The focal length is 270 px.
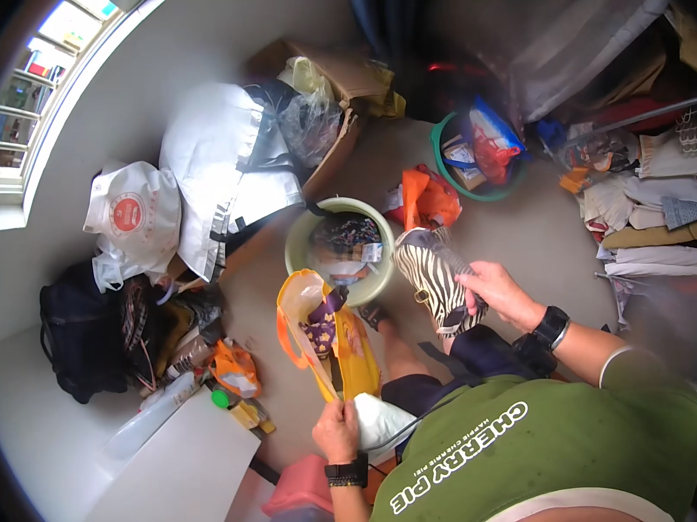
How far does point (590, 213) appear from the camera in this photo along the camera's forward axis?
76.9cm

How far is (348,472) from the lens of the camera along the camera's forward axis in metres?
0.323

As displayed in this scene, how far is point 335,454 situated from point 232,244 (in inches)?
21.24

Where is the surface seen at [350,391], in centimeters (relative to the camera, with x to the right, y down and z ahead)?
(0.0, 24.4, 46.1)

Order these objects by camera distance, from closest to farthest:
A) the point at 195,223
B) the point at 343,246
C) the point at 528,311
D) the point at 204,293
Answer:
the point at 528,311
the point at 195,223
the point at 343,246
the point at 204,293

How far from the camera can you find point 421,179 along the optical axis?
871 millimetres

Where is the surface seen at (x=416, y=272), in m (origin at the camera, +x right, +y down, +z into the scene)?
(0.134, 0.022, 0.521)

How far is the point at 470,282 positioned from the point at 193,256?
67.5 centimetres

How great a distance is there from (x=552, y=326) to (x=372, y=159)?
36.47 inches

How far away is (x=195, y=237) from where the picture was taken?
631mm

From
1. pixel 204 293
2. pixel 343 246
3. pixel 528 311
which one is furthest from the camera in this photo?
pixel 204 293

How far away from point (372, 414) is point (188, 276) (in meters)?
0.656

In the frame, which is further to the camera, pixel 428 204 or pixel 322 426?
pixel 428 204

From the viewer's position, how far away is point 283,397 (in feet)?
3.888

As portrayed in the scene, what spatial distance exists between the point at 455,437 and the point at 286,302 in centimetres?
48.1

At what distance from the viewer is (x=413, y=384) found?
2.099 ft

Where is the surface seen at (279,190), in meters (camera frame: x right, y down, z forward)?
(-0.161, -0.161, 0.590)

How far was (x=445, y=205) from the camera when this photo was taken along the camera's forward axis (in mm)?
959

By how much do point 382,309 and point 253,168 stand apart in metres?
0.685

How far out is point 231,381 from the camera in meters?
1.073

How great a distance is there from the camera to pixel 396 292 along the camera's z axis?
3.242 ft

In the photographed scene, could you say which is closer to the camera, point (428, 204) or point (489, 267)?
point (489, 267)
